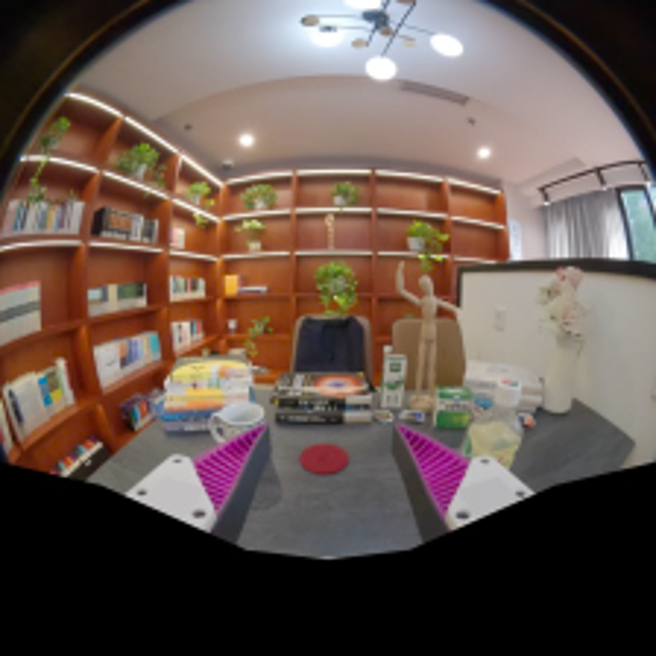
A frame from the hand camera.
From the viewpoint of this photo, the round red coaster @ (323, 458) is 0.42 m away.
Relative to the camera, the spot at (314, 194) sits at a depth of 2.44 m.
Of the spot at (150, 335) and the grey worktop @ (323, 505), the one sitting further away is the spot at (150, 335).
